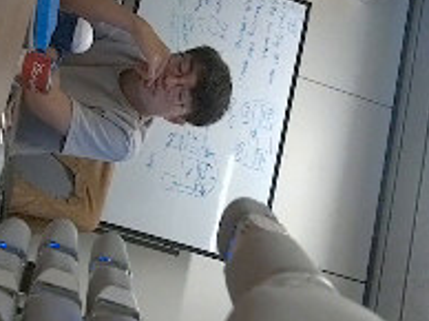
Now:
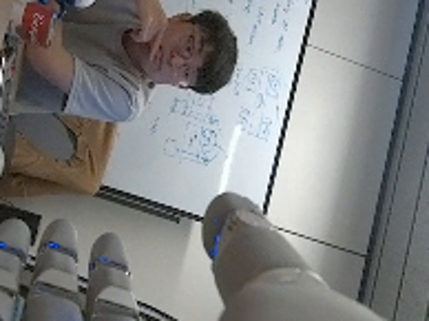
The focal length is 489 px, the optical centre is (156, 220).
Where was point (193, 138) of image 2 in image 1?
[189, 171]
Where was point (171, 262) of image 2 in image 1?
[171, 293]
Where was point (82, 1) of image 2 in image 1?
[79, 46]
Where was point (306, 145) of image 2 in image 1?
[301, 174]
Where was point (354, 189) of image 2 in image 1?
[351, 215]
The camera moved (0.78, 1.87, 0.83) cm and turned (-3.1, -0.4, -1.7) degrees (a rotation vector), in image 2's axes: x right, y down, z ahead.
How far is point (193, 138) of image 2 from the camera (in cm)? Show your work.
Same point in image 1: (189, 171)
Lens distortion: small, but non-square pixels can throw off triangulation
Depth ≈ 206.5 cm
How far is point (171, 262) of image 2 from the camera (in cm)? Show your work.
Same point in image 1: (171, 293)
Lens distortion: small, but non-square pixels can throw off triangulation
Depth ≈ 216.0 cm
